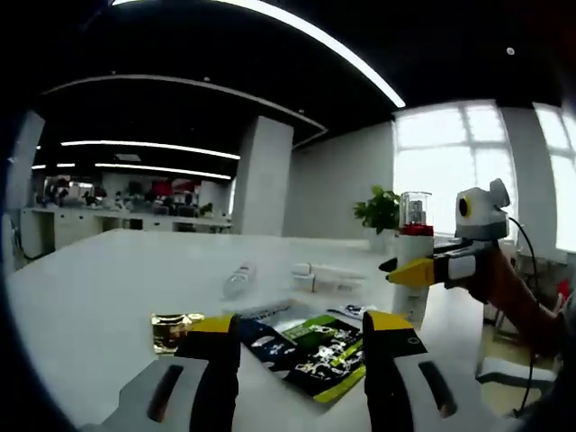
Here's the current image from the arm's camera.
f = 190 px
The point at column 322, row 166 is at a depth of 137.6 inches.
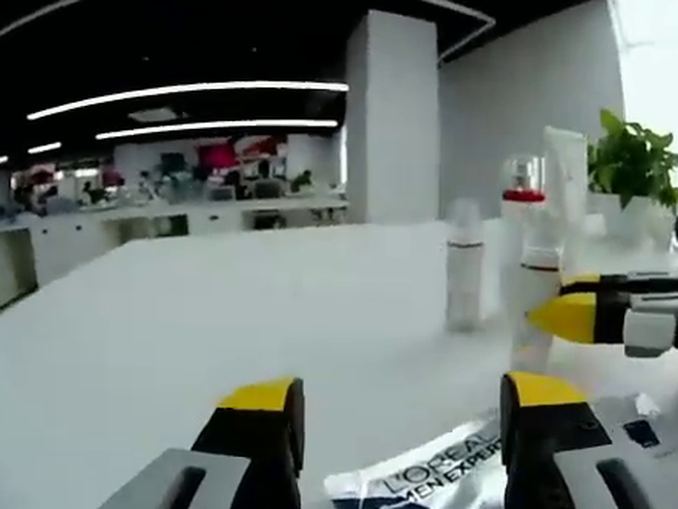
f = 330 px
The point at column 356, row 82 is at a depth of 106.1 inches.
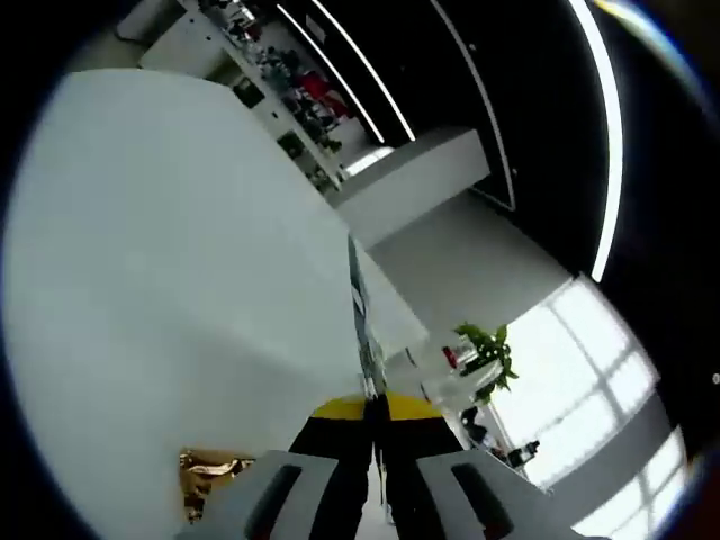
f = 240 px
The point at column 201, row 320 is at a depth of 5.7 inches.
